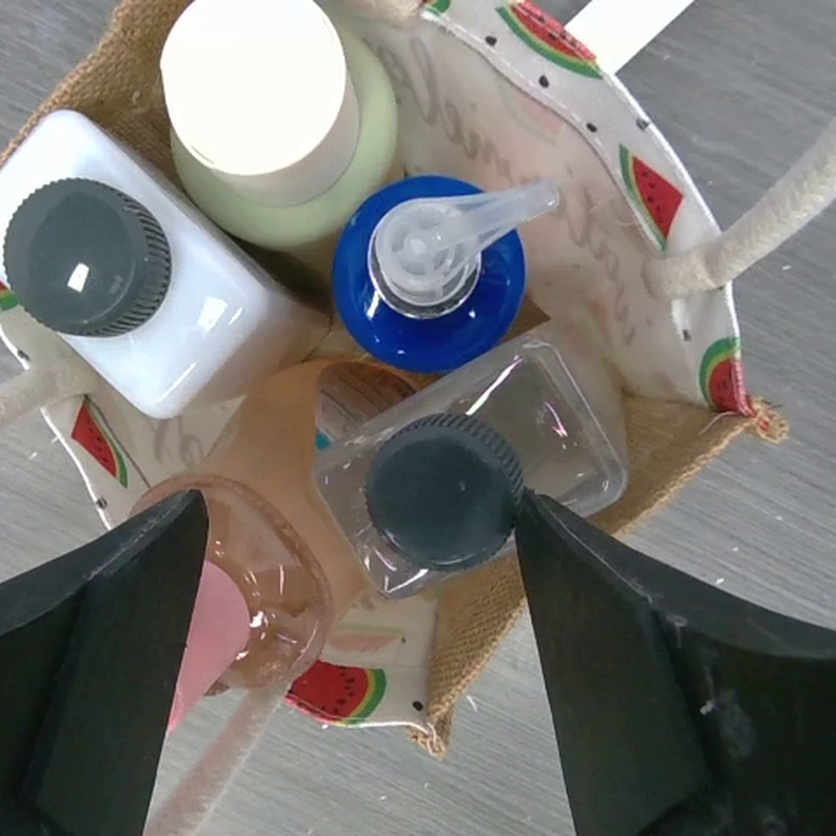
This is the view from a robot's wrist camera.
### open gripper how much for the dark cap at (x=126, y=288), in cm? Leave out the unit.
3.6

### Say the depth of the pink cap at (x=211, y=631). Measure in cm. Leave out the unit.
15.4

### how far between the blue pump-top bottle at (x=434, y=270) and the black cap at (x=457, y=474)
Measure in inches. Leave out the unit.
2.0

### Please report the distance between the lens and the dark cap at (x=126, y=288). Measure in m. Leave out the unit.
0.154

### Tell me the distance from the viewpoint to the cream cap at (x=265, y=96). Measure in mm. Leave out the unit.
170

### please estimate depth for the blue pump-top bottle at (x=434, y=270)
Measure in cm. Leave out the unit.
16.4

